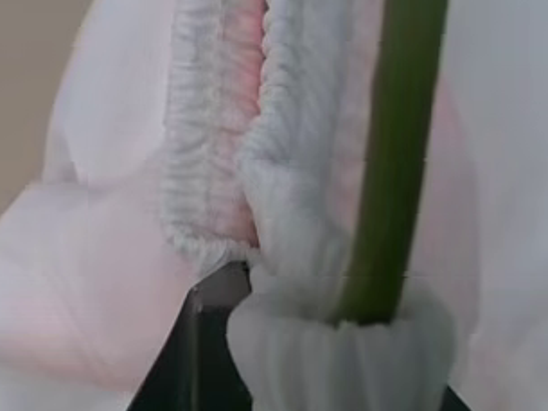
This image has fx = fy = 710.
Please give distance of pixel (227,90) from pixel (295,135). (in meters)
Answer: 0.016 m
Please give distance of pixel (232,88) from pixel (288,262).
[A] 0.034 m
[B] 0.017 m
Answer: A
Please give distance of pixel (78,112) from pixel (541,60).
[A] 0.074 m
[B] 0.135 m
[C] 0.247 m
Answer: B
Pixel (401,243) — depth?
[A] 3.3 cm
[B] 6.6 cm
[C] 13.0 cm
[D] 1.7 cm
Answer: B
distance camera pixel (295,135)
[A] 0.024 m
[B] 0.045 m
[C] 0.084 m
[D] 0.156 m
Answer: C
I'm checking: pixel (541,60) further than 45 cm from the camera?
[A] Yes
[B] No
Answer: B
